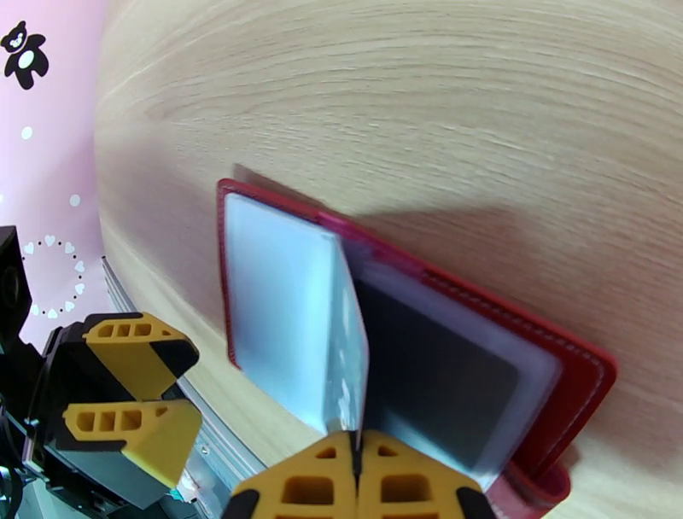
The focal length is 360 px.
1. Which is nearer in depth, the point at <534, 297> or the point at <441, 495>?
point at <441, 495>
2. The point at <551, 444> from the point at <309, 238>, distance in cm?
9.9
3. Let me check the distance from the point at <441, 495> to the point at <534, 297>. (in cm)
5.0
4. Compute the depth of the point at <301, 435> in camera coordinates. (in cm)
17.6
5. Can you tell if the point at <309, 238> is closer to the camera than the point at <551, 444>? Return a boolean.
false
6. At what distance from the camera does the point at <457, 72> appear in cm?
7.5
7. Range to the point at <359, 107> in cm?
9.8
